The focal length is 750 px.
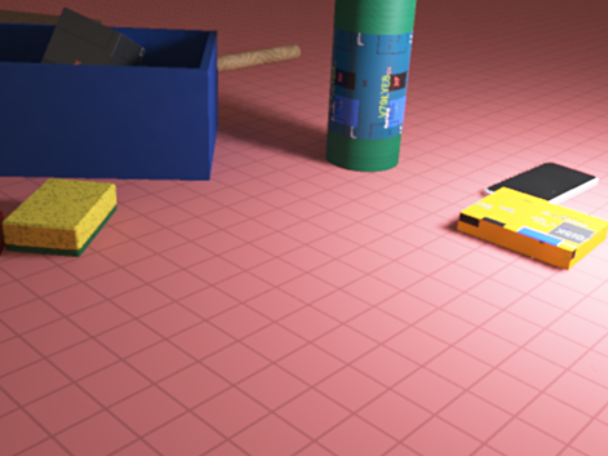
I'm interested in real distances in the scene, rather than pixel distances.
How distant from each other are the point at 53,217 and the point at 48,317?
0.393 feet

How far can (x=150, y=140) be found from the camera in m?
0.80

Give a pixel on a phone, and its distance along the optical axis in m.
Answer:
(547,182), 0.837 m

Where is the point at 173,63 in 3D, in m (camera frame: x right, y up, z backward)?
(-0.164, 0.206, -0.953)

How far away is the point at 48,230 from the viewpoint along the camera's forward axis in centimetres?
64.3

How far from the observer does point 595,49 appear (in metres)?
1.54

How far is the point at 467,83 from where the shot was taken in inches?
49.06

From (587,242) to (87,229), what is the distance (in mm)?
451

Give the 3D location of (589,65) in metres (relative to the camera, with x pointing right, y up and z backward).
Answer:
(0.534, 0.304, -1.408)

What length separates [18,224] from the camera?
2.113 ft

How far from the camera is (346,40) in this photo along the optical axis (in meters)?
0.81

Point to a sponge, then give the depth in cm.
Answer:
[60, 217], 65.6 cm

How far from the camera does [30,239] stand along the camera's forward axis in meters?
0.65

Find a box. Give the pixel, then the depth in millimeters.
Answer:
[535, 228], 699 millimeters

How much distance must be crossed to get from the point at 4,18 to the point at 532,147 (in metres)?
0.84

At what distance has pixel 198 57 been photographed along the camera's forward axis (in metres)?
0.95
